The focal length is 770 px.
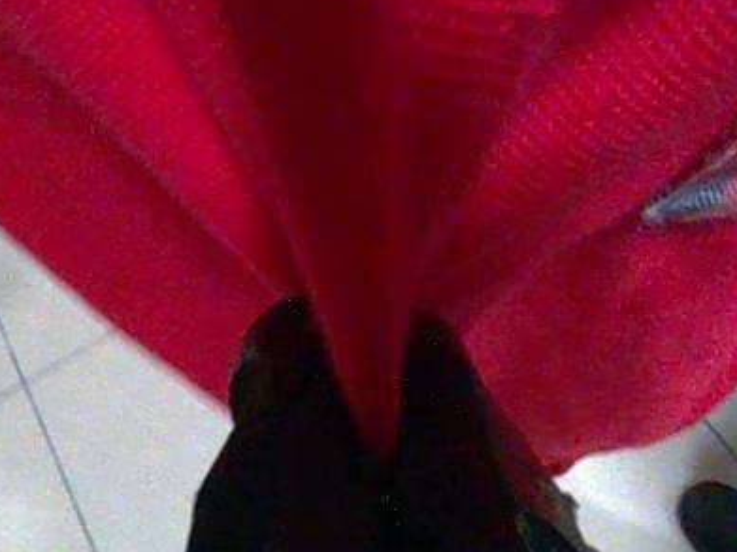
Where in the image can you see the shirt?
[308,113]

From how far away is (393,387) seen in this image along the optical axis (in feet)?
0.222

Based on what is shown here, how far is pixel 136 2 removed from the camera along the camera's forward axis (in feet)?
0.203

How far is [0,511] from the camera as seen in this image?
28.39 inches

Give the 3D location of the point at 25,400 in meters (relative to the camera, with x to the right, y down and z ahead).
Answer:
(-0.355, 0.130, 0.762)

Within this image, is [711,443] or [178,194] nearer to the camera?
[178,194]

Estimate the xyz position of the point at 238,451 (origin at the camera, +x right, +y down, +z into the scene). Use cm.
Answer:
(-1.1, 1.5, 6.5)

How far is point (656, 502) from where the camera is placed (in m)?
0.704

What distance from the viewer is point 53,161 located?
0.338ft

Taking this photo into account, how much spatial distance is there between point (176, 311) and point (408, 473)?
2.80 inches

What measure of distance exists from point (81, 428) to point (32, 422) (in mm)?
54

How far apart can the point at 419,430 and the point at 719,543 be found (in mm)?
709

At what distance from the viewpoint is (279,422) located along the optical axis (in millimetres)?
63

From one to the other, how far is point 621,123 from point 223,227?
39 millimetres

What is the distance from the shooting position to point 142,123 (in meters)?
0.072

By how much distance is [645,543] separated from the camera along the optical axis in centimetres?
69.0
